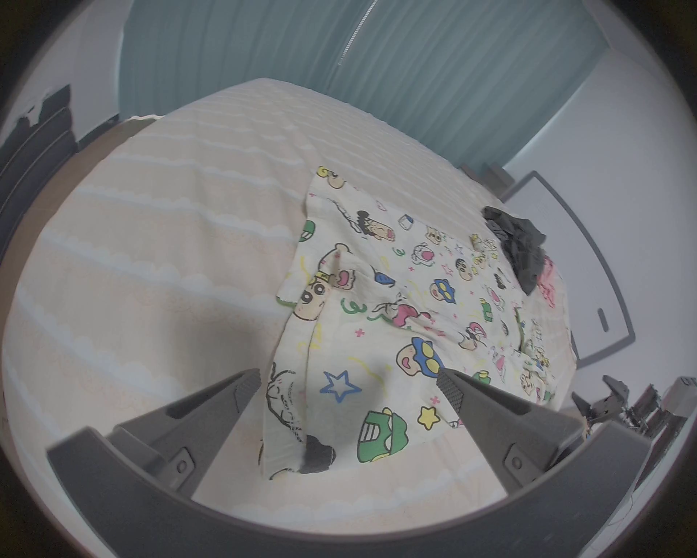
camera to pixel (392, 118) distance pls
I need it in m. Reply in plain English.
The range from the camera to pixel (392, 118) is 1.044 metres.

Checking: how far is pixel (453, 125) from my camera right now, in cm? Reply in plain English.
The camera is separated from pixel (453, 125) by 105.6 centimetres.

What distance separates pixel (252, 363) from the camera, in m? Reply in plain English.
The camera sees pixel (252, 363) at a depth of 0.116 metres.

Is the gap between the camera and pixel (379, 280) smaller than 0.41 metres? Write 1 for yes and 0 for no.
1

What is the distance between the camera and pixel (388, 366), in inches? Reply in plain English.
The camera is separated from pixel (388, 366) by 5.7 inches.

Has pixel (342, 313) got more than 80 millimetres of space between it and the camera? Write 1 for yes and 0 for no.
1

